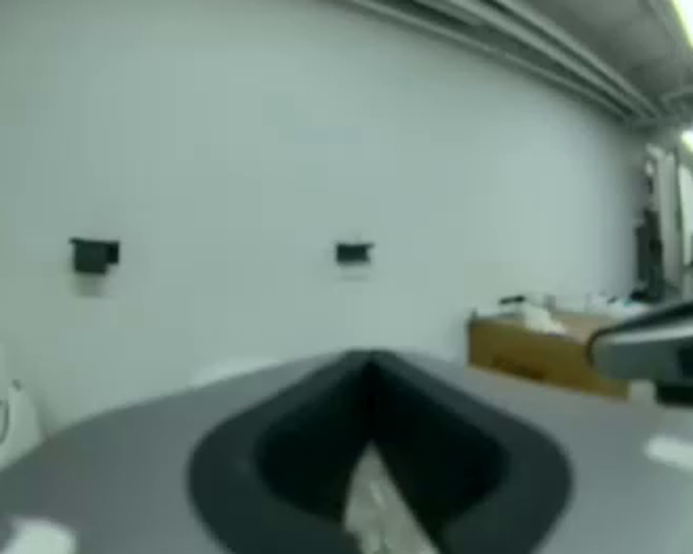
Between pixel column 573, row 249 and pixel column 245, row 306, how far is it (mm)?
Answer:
2658 mm.
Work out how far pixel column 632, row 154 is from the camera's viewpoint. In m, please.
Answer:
3.025 m.
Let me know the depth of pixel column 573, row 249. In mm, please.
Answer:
2425 mm.
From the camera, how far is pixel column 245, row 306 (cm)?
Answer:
141.0 cm.
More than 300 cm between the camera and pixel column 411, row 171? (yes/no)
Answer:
No.
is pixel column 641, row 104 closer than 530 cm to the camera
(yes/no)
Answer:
Yes.
